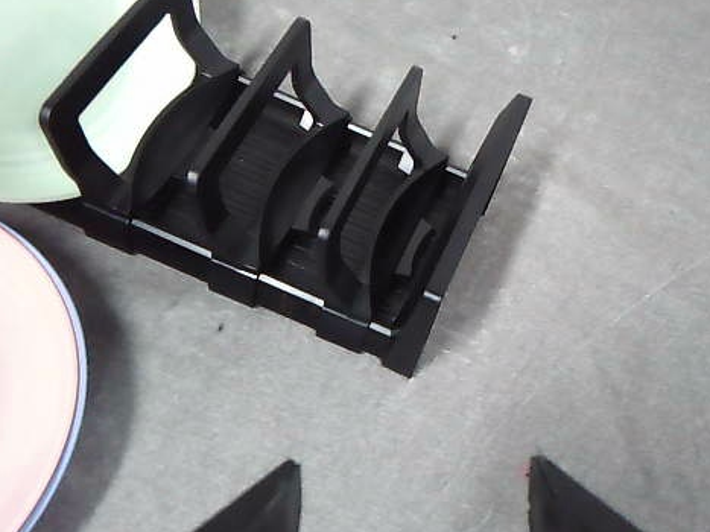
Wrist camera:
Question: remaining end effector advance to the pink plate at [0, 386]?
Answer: The approach depth from the fingertips to the pink plate at [0, 386] is about 6.3 inches.

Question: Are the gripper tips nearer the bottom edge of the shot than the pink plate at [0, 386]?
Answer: Yes.

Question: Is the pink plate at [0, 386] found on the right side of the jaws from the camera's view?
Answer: No.

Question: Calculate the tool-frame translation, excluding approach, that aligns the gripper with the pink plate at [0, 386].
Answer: The alignment correction needed for the pink plate at [0, 386] in the end effector's frame is 6.9 inches to the left and 2.4 inches down.

